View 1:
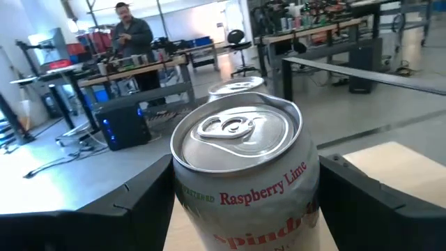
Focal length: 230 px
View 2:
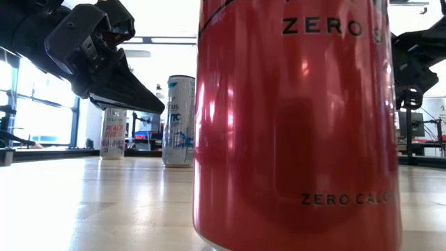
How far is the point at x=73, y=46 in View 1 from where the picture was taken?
Along the camera's viewing axis, the point at x=73, y=46 in View 1 is 304 centimetres out.
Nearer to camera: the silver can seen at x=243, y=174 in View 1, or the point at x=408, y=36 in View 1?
Looking at the silver can seen at x=243, y=174 in View 1 and the point at x=408, y=36 in View 1, the camera sits closer to the silver can seen at x=243, y=174 in View 1.
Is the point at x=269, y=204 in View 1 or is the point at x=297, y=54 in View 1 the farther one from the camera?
When the point at x=269, y=204 in View 1 and the point at x=297, y=54 in View 1 are compared by camera distance, the farther is the point at x=297, y=54 in View 1.
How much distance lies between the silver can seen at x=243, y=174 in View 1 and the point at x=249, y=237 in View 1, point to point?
The distance of the silver can seen at x=243, y=174 in View 1 from the point at x=249, y=237 in View 1 is about 3 centimetres.
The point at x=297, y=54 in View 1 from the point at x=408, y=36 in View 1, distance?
The segment joining the point at x=297, y=54 in View 1 and the point at x=408, y=36 in View 1 has a length of 307 centimetres.
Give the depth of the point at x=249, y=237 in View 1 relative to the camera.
Relative to the camera, the point at x=249, y=237 in View 1 sits at a depth of 8 centimetres.
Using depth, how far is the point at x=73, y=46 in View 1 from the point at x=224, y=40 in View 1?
The 3D distance between the point at x=73, y=46 in View 1 and the point at x=224, y=40 in View 1 comes to 277 centimetres.
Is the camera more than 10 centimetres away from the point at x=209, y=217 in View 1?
no
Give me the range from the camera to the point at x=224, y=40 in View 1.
The range from the camera to the point at x=224, y=40 in View 1 is 477 centimetres.
